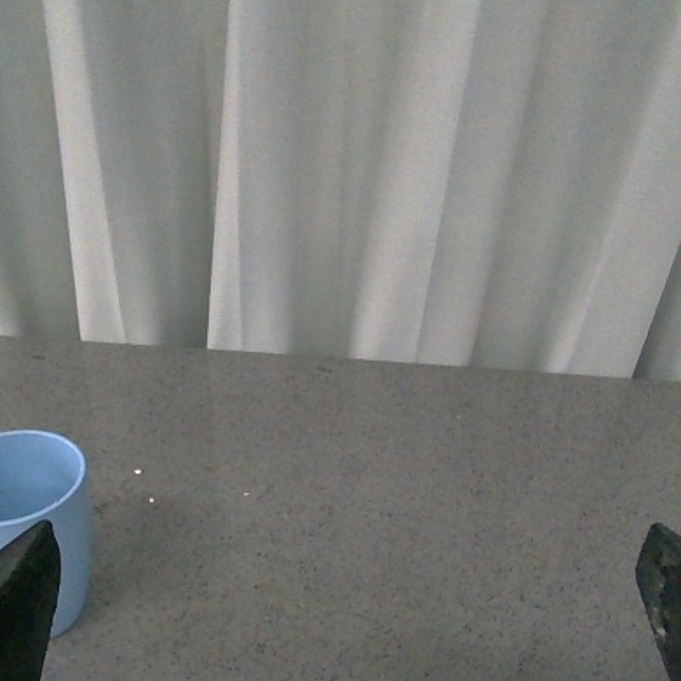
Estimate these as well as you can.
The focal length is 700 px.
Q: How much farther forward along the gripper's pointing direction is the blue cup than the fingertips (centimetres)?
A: roughly 24.4 centimetres
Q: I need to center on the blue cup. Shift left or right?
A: left
